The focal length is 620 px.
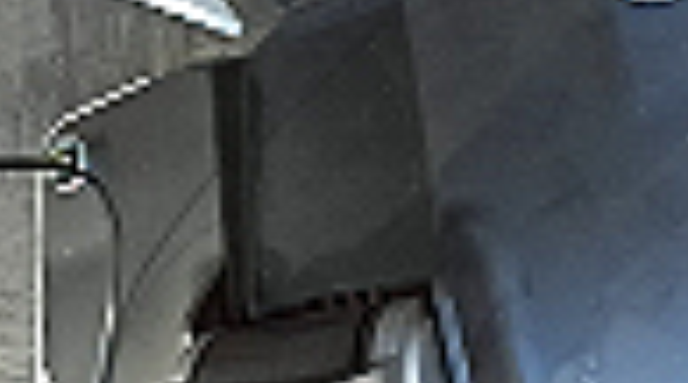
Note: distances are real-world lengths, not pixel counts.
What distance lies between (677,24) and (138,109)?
0.464 meters

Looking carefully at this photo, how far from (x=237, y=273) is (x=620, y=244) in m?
0.301

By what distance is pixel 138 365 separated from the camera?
1.810ft

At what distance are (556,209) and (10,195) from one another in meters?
0.973

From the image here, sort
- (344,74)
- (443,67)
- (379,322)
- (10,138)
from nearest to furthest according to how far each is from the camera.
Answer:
(379,322), (443,67), (344,74), (10,138)

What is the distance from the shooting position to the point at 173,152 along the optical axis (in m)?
0.569

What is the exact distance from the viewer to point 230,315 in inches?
20.22

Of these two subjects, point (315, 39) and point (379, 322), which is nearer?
point (379, 322)

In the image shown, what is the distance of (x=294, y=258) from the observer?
20.56 inches

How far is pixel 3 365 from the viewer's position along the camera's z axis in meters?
1.079

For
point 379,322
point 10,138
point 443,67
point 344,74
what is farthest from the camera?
point 10,138

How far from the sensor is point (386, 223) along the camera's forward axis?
490 mm

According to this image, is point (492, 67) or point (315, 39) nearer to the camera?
point (492, 67)

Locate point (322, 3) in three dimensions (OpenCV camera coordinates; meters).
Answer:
(-0.028, -0.250, 0.809)

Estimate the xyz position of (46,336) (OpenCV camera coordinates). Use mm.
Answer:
(-288, 140, 615)

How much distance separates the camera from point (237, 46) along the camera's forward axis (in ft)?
2.843

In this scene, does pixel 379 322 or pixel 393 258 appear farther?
pixel 393 258

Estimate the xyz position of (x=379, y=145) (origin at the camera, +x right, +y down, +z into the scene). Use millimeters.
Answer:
(30, -38, 509)

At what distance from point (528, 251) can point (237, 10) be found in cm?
60.9

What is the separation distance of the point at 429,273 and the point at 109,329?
11.82 inches

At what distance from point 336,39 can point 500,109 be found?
0.622 feet

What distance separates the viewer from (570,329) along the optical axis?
39.4 cm

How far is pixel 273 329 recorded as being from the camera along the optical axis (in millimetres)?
428
